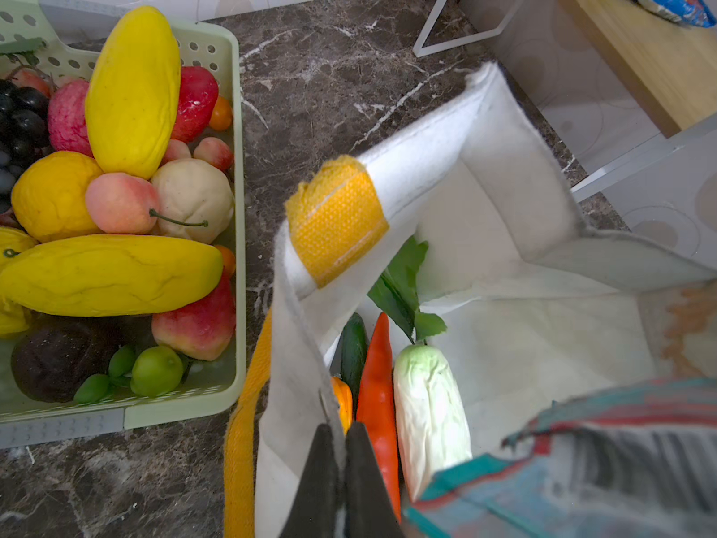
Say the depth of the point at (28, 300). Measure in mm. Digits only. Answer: 166
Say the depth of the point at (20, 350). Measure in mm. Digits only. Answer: 172
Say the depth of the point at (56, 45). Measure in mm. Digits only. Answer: 236
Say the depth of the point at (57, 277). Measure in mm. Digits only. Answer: 163
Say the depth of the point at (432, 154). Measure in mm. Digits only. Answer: 123
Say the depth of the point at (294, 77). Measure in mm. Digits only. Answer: 375
